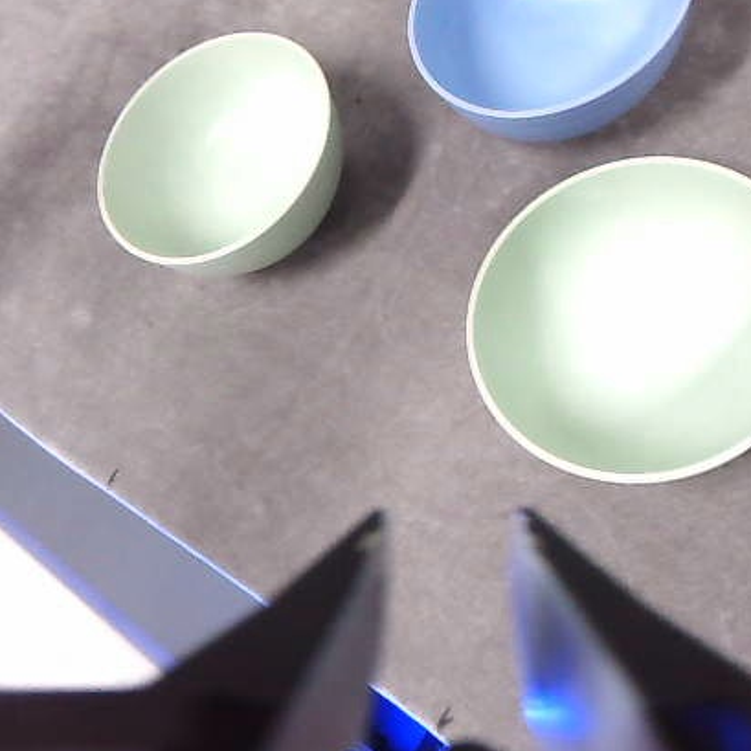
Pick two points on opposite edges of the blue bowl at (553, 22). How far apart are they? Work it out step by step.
Real span ≈ 12.9 cm
Opposite edges: (408, 36), (682, 36)
Apparent span = 682 - 408 = 274 px
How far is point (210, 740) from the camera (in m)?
0.057
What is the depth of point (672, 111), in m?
0.408
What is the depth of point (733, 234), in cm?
34.2
